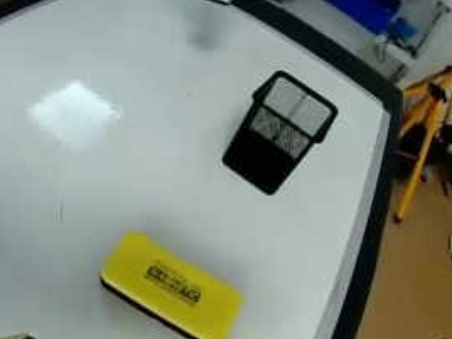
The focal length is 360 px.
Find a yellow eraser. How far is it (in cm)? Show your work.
Position in the image: (177, 292)
Edge pixels: (111, 255), (232, 325)
Size in the image = sqrt((232 - 111)^2 + (325 - 255)^2) = 140 px
Real size: about 11.0 cm
Depth = focal length * real size / size in the image = 360 * 11.0 / 140 = 28.3 cm
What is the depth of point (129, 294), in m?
0.253
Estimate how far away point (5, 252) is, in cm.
25.1
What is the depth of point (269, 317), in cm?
30.9
